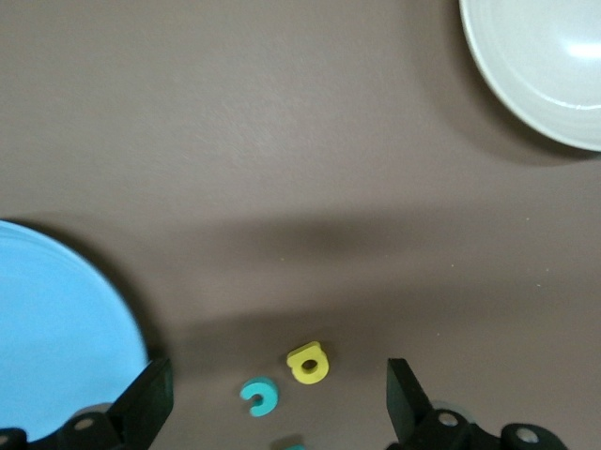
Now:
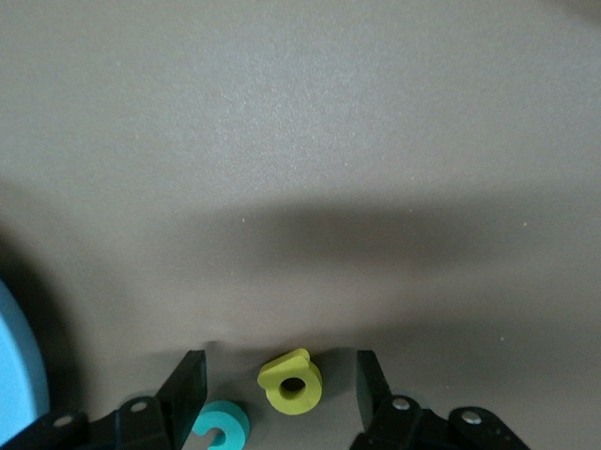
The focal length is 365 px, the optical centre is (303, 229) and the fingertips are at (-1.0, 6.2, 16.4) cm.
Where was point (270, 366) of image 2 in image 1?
[295, 352]
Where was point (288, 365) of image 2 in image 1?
[307, 352]
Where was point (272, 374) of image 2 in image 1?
[296, 358]
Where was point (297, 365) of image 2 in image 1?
[313, 351]
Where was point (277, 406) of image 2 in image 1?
[299, 378]
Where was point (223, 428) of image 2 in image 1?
[262, 394]
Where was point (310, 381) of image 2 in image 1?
[321, 361]
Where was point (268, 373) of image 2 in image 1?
[293, 357]
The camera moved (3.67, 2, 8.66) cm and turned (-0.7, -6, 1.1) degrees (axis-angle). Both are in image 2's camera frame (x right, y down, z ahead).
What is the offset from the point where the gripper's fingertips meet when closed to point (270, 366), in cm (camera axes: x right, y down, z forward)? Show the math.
Same point in image 1: (295, 352)
Lens distortion: small
Without the rotation = (295, 352) rotated by (0.7, 6, -1.1) degrees = (336, 347)
Disparity in x = 336 - 270 = 66 px
Pixels from centre = 336 - 303 = 33 px
Depth = (focal length × move right - pixels from centre × move ahead) / disparity = (365 × 3.67 - 33 × 8.66) / 66 = (1339.55 - 285.78) / 66 = 1053.77 / 66 = 16.0 cm
Right of the camera = (x - centre x) × depth / focal length = (270 - 303) × 16.0 / 365 = -1.4 cm
Down from the camera = (y - centre y) × depth / focal length = (366 - 229) × 16.0 / 365 = 6.0 cm
From the fingertips = (right, down, depth) - fingertips = (-1.4, 6.0, 16.0) - (-1.0, 6.2, 16.4) = (-0.4, -0.2, -0.4) cm
Between the fingers? yes
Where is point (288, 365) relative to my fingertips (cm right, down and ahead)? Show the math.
Same point in image 1: (307, 352)
Lens distortion: small
Without the rotation = (307, 352) rotated by (0.7, 6, -1.1) degrees = (348, 347)
Disparity in x = 348 - 288 = 60 px
Pixels from centre = 348 - 303 = 45 px
Depth = (focal length × move right - pixels from centre × move ahead) / disparity = (365 × 3.67 - 45 × 8.66) / 60 = (1339.55 - 389.7) / 60 = 949.85 / 60 = 15.8 cm
Right of the camera = (x - centre x) × depth / focal length = (288 - 303) × 15.8 / 365 = -0.6 cm
Down from the camera = (y - centre y) × depth / focal length = (365 - 229) × 15.8 / 365 = 5.9 cm
From the fingertips = (right, down, depth) - fingertips = (-0.6, 5.9, 15.8) - (-1.0, 6.2, 16.4) = (0.4, -0.3, -0.6) cm
Between the fingers? yes
